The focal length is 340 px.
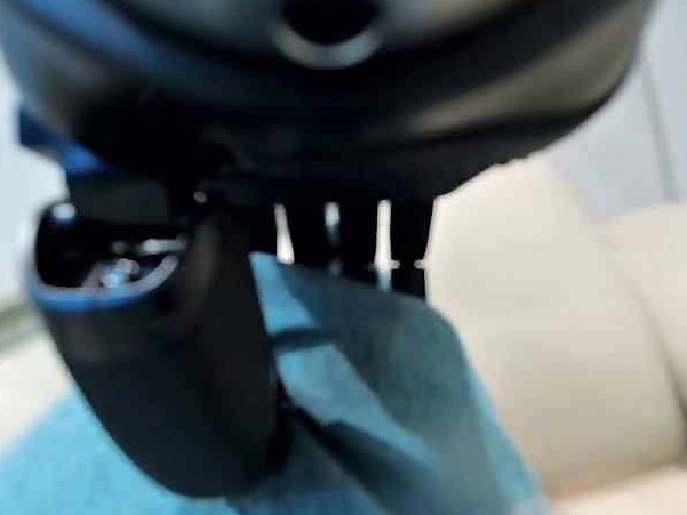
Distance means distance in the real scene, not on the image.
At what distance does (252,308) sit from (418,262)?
2.91 inches

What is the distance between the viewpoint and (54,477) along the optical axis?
2.92 inches

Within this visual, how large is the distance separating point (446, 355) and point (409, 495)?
0.115 ft

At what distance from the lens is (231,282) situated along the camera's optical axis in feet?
0.20

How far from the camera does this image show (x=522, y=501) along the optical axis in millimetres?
100

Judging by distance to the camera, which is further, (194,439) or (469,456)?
(469,456)

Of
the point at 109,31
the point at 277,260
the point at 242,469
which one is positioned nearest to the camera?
the point at 109,31

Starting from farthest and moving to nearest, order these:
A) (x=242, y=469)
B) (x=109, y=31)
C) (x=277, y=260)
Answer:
(x=277, y=260)
(x=242, y=469)
(x=109, y=31)

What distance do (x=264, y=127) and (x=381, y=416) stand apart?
0.07 m

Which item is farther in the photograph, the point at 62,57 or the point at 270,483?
the point at 270,483

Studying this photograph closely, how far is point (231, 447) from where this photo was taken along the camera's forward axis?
64 millimetres

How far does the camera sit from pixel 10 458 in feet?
0.26

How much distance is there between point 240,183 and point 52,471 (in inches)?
3.03

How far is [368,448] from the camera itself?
3.04 inches

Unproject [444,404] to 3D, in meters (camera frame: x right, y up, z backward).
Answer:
(0.026, -0.039, -0.088)

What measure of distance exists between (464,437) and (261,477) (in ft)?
0.17

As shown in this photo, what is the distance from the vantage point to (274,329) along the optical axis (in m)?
0.09

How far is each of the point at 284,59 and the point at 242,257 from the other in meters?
0.03

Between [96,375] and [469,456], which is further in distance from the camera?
[469,456]

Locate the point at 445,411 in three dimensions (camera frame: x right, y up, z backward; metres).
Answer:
(0.026, -0.040, -0.088)

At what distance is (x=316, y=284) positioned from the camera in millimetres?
96

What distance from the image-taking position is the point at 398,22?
4.2 centimetres

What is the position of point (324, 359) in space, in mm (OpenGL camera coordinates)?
(-5, -26, -87)
